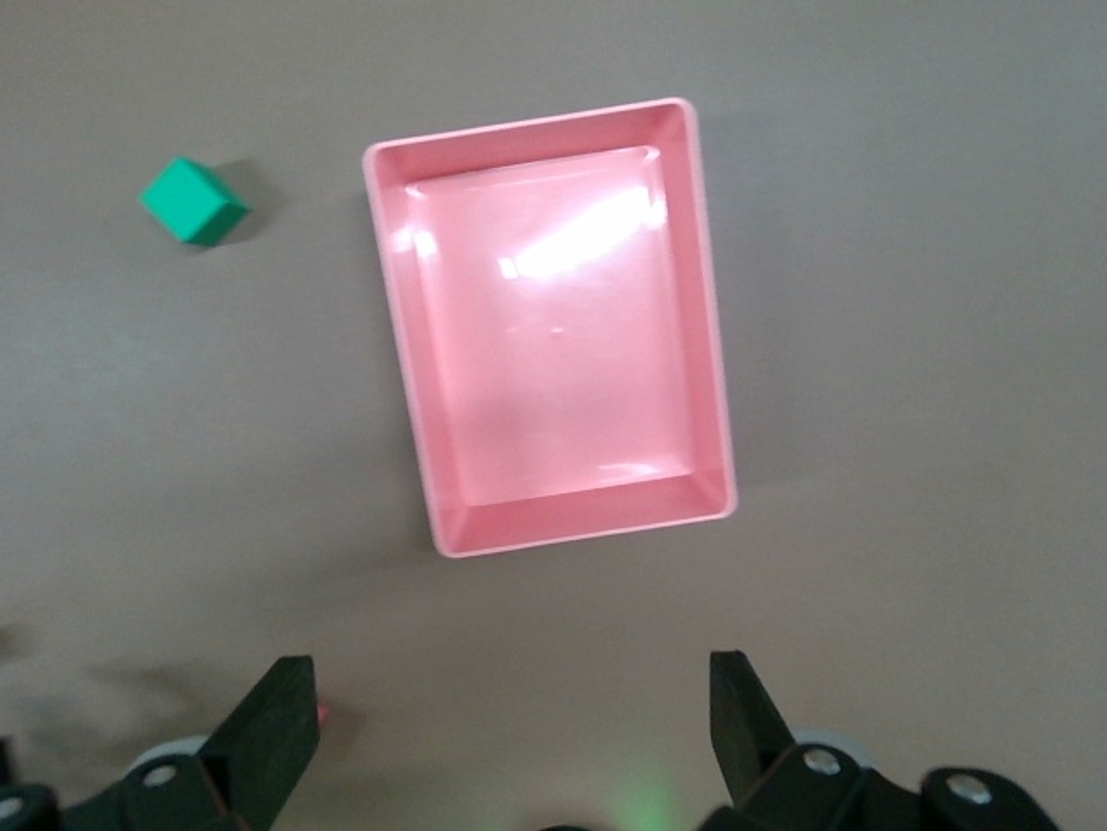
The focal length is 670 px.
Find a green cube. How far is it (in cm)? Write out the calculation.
Location: (191, 199)
Endpoints: (167, 229), (218, 178)
Size in pixels = √((218 − 167)² + (229 − 178)²) = 72 px
Real size ≈ 5.9 cm
Distance = focal length × real size ÷ size in pixels = 670 × 5.9 ÷ 72 = 54.9 cm
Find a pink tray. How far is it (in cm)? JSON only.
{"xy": [543, 241], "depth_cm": 59.3}
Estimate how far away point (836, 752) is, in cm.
10.4
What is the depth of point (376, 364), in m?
0.611
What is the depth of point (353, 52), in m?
0.560
